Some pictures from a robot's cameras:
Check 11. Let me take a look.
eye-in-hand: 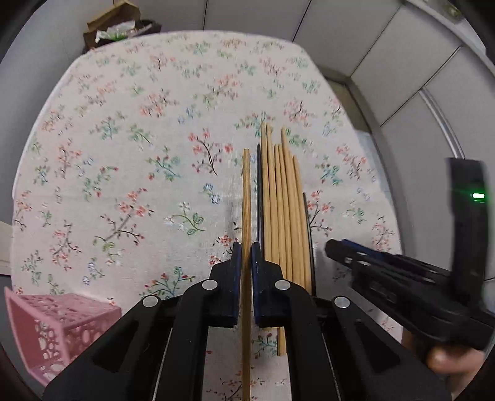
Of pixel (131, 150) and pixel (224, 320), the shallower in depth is pixel (224, 320).
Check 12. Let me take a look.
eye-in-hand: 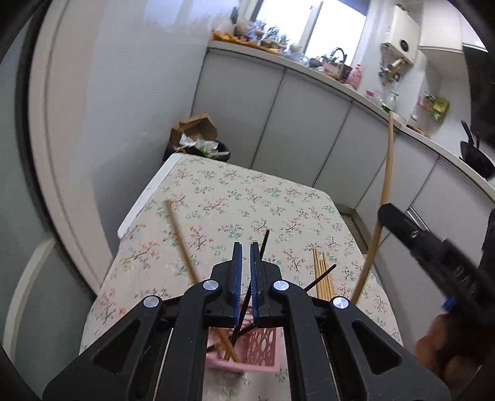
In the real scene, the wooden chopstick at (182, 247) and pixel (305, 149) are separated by 90 centimeters, point to point.
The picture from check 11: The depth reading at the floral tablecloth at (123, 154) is 18 centimeters.
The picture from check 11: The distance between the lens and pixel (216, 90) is 24 centimeters.
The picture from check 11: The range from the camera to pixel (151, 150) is 19 centimeters.
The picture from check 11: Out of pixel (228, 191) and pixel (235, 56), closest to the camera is pixel (228, 191).
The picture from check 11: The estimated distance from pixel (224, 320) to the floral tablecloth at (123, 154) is 21 centimeters.
